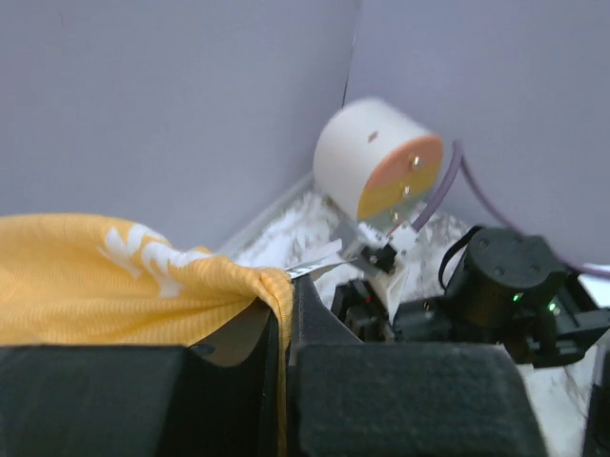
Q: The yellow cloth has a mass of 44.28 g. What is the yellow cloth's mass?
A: 44.28 g
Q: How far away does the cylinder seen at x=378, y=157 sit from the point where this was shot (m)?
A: 0.695 m
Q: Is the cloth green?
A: No, it's yellow.
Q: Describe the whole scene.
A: A dark gripper in the foreground holds or touches a yellow cloth with white markings. Behind it are a black mechanical device with small green lights and a white cylinder with an orange end face, connected with a purple cable. Plain grey walls and a pale speckled surface fill the background.
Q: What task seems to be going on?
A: Picking up or handling fabric
